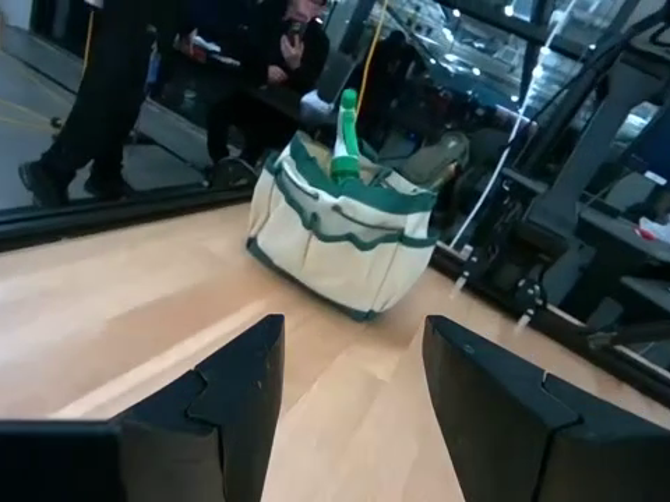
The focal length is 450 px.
- Am I right that the spot at (438, 307) is closer to the camera than the spot at (189, 94), or not?
- yes
- Let me know the depth of the spot at (411, 373). Answer in a sentence.
- It's about 423mm away.
- For the spot at (454, 297) and the spot at (35, 84), which is farther from the camera? Answer in a sentence.
- The spot at (35, 84) is further.
- Depth reading at the spot at (239, 325)? Tell me briefly.
- Approximately 366mm.
- Estimate the camera's range to the spot at (274, 234). Tell me briefly.
- About 443mm.
